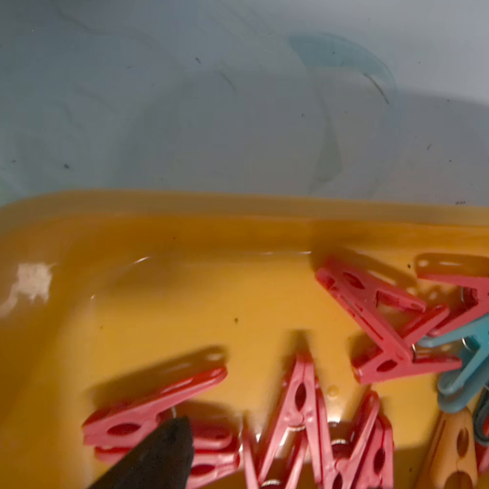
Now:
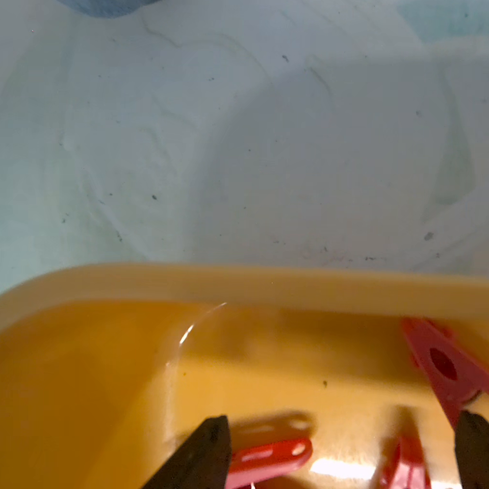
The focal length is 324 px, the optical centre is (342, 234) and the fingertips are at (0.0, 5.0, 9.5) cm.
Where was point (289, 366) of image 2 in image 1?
[205, 307]
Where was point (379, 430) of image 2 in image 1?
[280, 351]
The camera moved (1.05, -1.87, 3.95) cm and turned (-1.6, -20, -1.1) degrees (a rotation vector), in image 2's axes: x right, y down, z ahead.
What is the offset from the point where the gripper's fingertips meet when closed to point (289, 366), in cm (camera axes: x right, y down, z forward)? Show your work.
Match in image 1: (205, 307)
Lens distortion: small
Without the rotation = (205, 307) rotated by (1.6, 20, 1.1) degrees = (325, 291)
Parallax in y = 291 - 366 = -75 px
Pixels from centre = 291 - 234 = 57 px
Depth = (focal length * move down - pixels from centre * move ahead) / parallax = (324 * (-1.87) - 57 * 3.95) / (-75) = (-605.88 - 225.15) / (-75) = -831.03 / (-75) = 11.1 cm
Right of the camera ~ -1.8 cm
Down from the camera ~ 4.2 cm
Offset = (right, down, depth) - fingertips = (-1.8, 4.2, 11.1) - (0.0, 5.0, 9.5) = (-1.8, -0.8, 1.6) cm
Would the fingertips close on that exact spot? no
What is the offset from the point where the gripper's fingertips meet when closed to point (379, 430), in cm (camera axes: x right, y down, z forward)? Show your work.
Match in image 1: (280, 351)
Lens distortion: small
Without the rotation = (280, 351) rotated by (1.6, 20, 1.1) degrees = (392, 340)
Parallax in y = 340 - 430 = -90 px
Pixels from centre = 340 - 234 = 106 px
Depth = (focal length * move down - pixels from centre * move ahead) / parallax = (324 * (-1.87) - 106 * 3.95) / (-90) = (-605.88 - 418.7) / (-90) = -1024.58 / (-90) = 11.4 cm
Right of the camera ~ 1.3 cm
Down from the camera ~ 6.5 cm
Offset = (right, down, depth) - fingertips = (1.3, 6.5, 11.4) - (0.0, 5.0, 9.5) = (1.3, 1.5, 1.9) cm
Would the fingertips close on that exact spot? no
